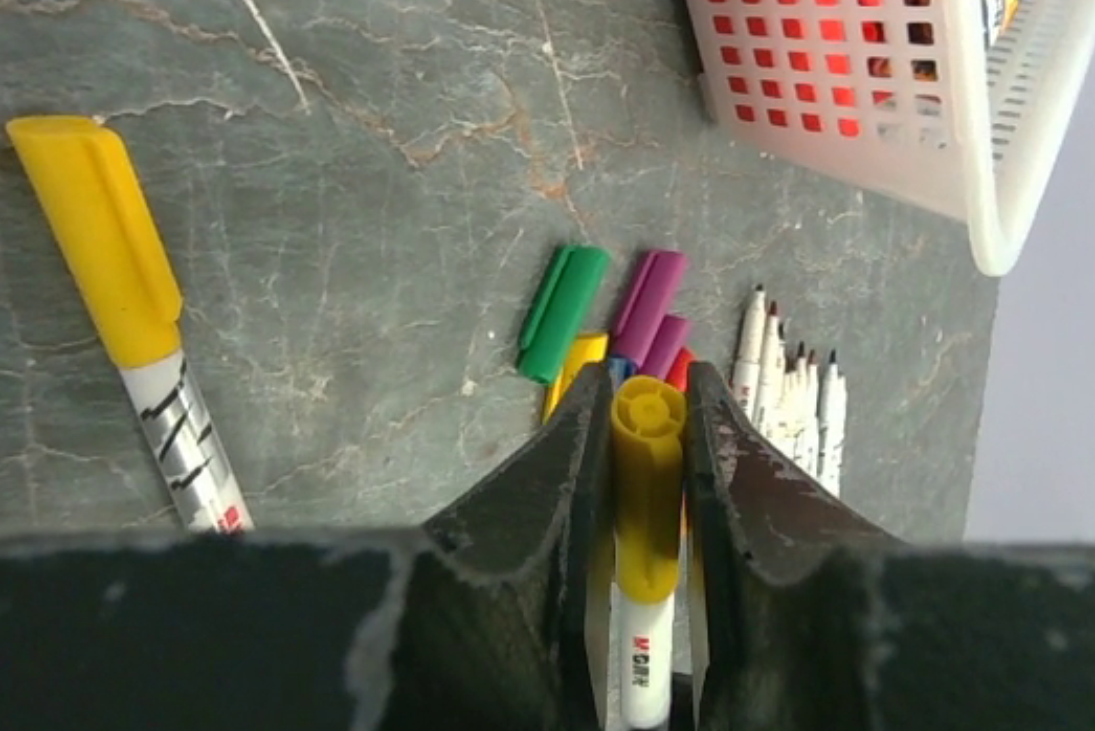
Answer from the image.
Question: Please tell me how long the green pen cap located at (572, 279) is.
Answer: 4.1 cm

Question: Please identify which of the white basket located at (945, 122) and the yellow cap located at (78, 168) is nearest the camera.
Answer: the yellow cap

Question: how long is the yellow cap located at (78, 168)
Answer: 4.1 cm

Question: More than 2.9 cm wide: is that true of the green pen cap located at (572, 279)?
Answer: no

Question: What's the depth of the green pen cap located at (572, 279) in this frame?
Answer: 22.9 cm

